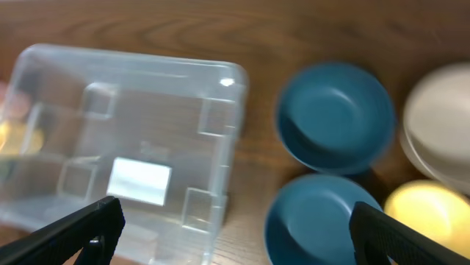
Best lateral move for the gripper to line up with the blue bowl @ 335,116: right.
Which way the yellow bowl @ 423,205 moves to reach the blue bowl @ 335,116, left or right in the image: left.
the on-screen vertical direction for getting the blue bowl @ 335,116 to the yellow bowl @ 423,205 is down
